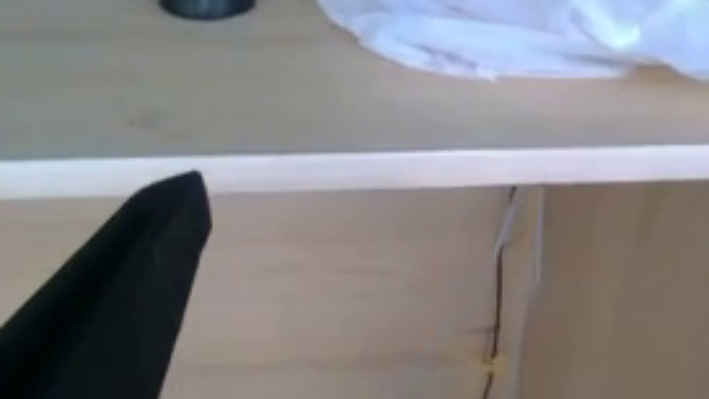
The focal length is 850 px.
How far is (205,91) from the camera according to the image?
405 millimetres

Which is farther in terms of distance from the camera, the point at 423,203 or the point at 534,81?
the point at 423,203

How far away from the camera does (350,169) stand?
1.183ft

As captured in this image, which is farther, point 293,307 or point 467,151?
point 293,307

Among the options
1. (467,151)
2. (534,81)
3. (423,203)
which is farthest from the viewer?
(423,203)

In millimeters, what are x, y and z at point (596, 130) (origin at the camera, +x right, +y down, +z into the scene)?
(108, -30, 372)

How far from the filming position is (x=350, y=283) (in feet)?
3.221

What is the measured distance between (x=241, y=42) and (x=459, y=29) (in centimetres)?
11.3

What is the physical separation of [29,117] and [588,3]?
0.792 ft

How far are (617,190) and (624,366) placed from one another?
0.491 ft

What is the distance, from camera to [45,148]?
0.366 meters

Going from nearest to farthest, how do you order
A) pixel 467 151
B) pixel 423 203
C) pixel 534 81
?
pixel 467 151 < pixel 534 81 < pixel 423 203

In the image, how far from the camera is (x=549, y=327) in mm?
899

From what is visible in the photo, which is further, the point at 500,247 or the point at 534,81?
the point at 500,247

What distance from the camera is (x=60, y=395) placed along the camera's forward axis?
0.293ft

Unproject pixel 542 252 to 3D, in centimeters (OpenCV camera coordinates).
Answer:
(20.6, 6.0, 91.6)

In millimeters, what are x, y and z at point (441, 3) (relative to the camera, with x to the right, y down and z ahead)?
(43, -95, 422)

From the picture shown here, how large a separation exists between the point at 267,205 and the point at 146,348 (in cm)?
81.3

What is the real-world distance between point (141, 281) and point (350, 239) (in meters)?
0.836

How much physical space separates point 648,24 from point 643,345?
14.58 inches

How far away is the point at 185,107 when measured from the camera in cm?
39.4

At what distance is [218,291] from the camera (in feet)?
3.226

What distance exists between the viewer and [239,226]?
0.932 m
